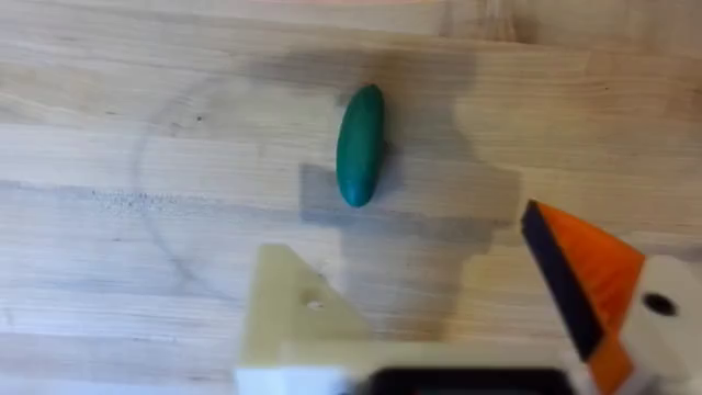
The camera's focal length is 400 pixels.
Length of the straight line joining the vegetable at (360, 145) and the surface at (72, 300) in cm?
Looks like 28.7 cm.
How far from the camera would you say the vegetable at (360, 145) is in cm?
Around 28.6 cm.
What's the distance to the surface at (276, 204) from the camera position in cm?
32.7 cm or so.
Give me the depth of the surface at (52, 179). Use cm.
Roughly 32.3 cm from the viewpoint.
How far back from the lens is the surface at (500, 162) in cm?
31.9 cm.
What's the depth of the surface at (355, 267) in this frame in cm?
34.0 cm, roughly.
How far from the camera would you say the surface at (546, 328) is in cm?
Roughly 35.4 cm.
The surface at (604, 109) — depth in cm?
Looks like 30.9 cm.
